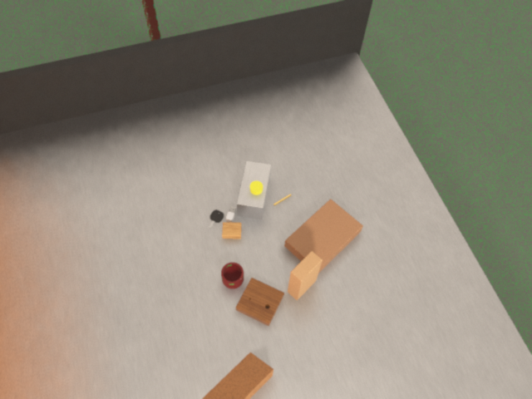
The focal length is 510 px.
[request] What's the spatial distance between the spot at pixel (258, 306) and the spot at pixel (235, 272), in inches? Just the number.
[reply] 3.4
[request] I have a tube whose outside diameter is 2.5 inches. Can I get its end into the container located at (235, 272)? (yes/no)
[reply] No.
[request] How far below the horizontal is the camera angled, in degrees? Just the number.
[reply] 60
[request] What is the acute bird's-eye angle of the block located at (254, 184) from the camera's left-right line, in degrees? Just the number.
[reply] 81
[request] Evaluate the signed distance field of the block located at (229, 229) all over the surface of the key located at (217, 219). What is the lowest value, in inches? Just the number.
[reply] 0.4
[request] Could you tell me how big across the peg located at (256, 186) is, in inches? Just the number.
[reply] 1.1
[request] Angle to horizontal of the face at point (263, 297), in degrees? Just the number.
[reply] 0
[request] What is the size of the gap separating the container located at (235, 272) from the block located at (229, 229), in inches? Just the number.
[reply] 2.5
